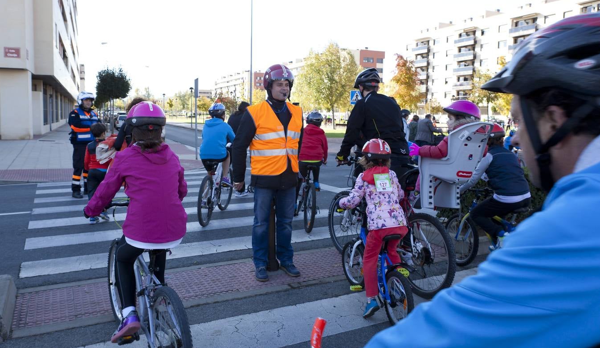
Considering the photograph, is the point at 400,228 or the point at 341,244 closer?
the point at 400,228

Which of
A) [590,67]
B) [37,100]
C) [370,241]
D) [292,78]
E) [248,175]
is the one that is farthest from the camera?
[37,100]

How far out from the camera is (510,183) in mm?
5328

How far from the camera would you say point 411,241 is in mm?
4887

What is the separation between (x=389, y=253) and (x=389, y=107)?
6.40ft

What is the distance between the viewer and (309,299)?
4.86 metres

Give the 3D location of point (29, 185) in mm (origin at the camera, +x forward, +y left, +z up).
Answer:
(12203, 6862, -282)

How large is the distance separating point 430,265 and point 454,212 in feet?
6.11

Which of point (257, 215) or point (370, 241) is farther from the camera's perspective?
point (257, 215)

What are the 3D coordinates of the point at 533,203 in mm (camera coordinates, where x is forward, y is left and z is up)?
(6937, -3285, -421)

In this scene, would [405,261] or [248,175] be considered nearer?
[405,261]

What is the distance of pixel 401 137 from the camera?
18.8 ft

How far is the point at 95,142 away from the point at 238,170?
14.4 ft

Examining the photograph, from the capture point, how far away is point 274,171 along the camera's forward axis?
5.42 m

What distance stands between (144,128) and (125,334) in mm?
1477

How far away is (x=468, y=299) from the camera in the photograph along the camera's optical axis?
2.61 ft

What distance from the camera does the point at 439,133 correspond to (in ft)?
42.3

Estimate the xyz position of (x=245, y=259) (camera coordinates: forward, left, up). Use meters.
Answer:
(6.18, 0.69, -1.08)

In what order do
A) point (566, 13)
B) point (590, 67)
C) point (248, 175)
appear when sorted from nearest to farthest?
1. point (590, 67)
2. point (248, 175)
3. point (566, 13)

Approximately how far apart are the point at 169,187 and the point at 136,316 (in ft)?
3.09

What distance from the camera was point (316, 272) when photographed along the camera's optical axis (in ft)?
18.6

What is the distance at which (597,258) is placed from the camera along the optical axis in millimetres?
736

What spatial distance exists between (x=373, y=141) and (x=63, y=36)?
135ft
